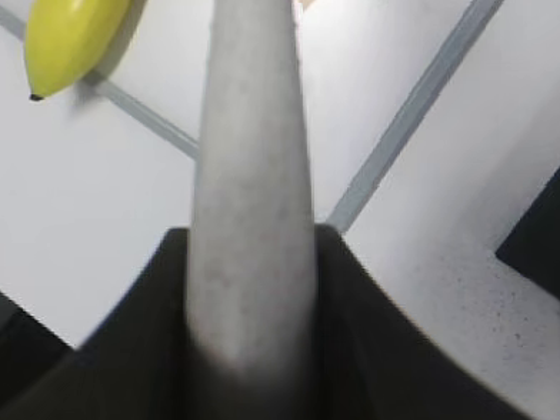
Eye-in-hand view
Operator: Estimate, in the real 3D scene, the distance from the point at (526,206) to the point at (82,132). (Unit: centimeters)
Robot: Close to 20.3 centimeters.
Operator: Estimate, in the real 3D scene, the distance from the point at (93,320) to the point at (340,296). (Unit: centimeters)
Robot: Close to 28.0 centimeters.
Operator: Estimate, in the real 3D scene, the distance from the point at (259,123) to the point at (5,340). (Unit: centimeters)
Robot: Close to 61.3 centimeters.
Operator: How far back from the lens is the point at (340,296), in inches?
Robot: I'd estimate 3.8 inches.
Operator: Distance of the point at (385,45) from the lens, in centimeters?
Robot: 28.3 centimeters or so.
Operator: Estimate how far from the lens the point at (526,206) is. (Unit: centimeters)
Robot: Around 29.1 centimeters.
